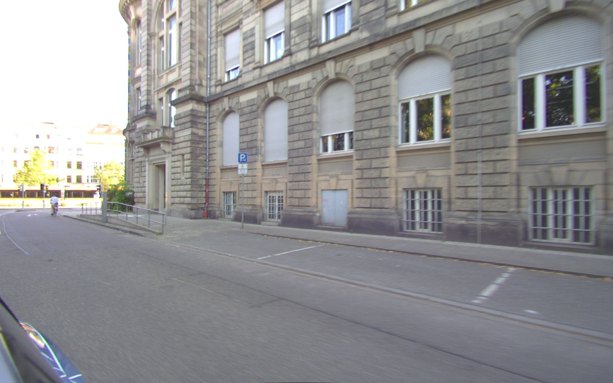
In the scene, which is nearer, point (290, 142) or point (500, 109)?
point (500, 109)

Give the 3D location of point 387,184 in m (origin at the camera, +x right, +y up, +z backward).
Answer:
(2.95, 0.19, -10.92)

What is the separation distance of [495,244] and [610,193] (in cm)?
267

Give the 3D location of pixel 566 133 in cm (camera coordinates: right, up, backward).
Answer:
(659, 138, -794)

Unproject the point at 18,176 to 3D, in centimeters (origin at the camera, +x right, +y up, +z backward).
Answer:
(-6106, 305, -6865)

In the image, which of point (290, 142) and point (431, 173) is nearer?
point (431, 173)

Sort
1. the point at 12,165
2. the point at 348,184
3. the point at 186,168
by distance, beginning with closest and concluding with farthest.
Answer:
the point at 348,184
the point at 186,168
the point at 12,165

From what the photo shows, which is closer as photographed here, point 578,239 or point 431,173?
point 578,239

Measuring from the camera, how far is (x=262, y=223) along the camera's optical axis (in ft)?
49.5

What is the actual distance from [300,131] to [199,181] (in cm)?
738

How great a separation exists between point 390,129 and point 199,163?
37.2 feet

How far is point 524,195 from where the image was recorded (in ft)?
27.8

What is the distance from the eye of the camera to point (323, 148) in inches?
531

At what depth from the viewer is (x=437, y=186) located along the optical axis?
9.95m

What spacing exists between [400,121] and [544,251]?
559 cm

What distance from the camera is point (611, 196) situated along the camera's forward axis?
741 cm

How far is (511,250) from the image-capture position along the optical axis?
26.6 ft

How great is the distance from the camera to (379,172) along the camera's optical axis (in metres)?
11.1

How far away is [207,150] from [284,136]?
18.9 feet

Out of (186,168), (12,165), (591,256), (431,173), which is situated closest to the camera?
(591,256)

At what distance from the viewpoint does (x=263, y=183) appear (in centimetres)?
1542

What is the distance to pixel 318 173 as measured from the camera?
13.3 m

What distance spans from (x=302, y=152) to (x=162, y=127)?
42.9 feet
